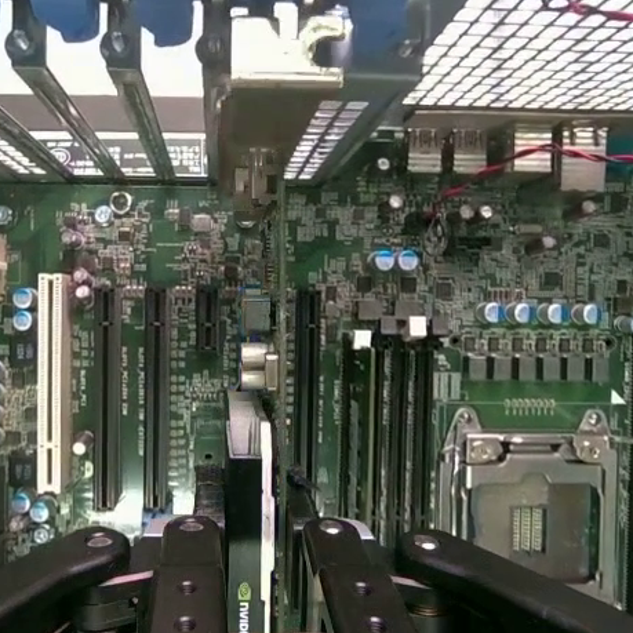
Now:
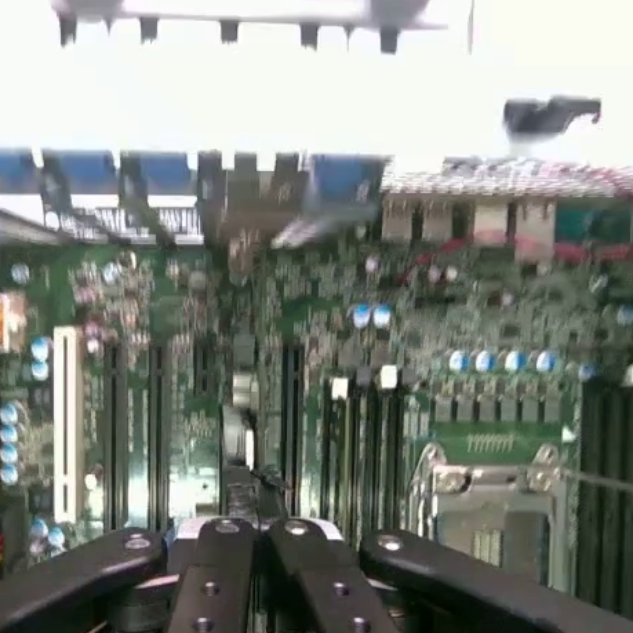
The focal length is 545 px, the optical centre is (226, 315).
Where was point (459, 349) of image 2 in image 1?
[494, 301]
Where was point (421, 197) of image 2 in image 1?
[453, 122]
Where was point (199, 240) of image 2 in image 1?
[202, 177]
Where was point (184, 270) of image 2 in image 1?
[185, 211]
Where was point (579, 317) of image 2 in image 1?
[628, 266]
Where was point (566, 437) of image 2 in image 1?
[615, 401]
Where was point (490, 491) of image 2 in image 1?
[531, 461]
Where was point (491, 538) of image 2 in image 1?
[532, 515]
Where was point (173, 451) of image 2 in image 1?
[172, 416]
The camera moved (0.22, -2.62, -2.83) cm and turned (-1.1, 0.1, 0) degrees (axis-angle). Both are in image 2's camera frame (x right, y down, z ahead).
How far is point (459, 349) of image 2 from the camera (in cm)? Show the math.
Same point in image 1: (494, 301)
Lens distortion: small
Without the rotation = (494, 301) rotated by (1.1, -0.1, 0) degrees = (493, 291)
Shift in y = 291 - 349 = -58 px
Pixels from centre = 291 - 315 = -24 px
Depth = (focal length * move down - pixels from centre * move ahead) / shift = (545 * (-2.62) - (-24) * (-2.83)) / (-58) = (-1427.9 - 67.92) / (-58) = -1495.82 / (-58) = 25.8 cm
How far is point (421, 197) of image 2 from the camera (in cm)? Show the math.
Same point in image 1: (453, 122)
Lens distortion: small
Without the rotation = (453, 122) rotated by (1.1, -0.1, 0) degrees = (453, 110)
Shift in y = 110 - 197 = -87 px
Pixels from centre = 110 - 315 = -205 px
Depth = (focal length * move down - pixels from centre * move ahead) / shift = (545 * (-2.62) - (-205) * (-2.83)) / (-87) = (-1427.9 - 580.15) / (-87) = -2008.05 / (-87) = 23.1 cm
